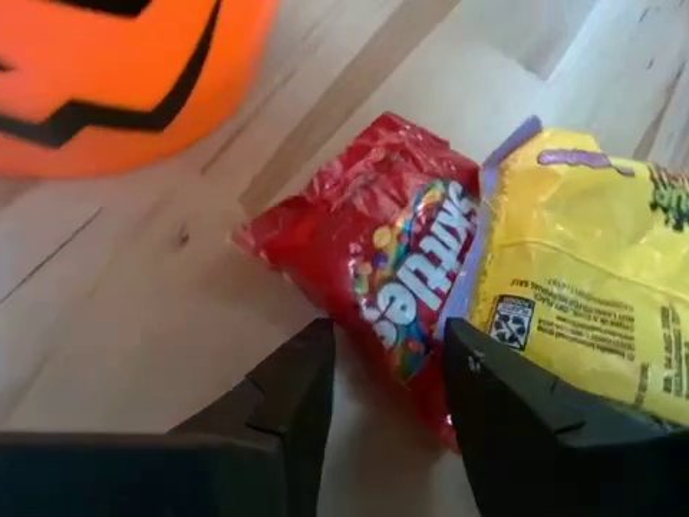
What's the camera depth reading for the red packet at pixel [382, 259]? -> 0.109m.
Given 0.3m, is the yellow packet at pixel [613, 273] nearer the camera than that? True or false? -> True.
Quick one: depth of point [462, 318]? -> 0.109m.
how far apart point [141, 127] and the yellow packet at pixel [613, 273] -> 0.116m.
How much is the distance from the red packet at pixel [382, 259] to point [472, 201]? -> 0.030m.
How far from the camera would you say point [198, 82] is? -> 0.100m.
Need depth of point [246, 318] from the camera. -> 0.110m.
